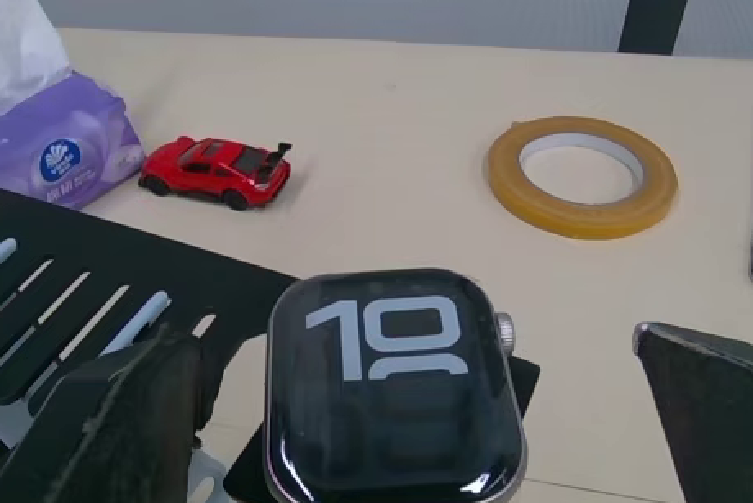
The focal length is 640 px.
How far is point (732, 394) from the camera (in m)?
0.076
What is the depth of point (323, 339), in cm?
10.8
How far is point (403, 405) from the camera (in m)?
0.098
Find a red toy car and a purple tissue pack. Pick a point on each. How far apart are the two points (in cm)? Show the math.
Red toy car: pixel (213, 169), depth ~ 39.6 cm
Purple tissue pack: pixel (0, 135), depth ~ 35.8 cm
Offset across the image ~ 11.4 cm
Depth offset = 39.6 - 35.8 = 3.8 cm
Straight-line distance = sqrt(offset across the image**2 + depth offset**2) = sqrt(11.4**2 + 3.8**2) = 12.0 cm
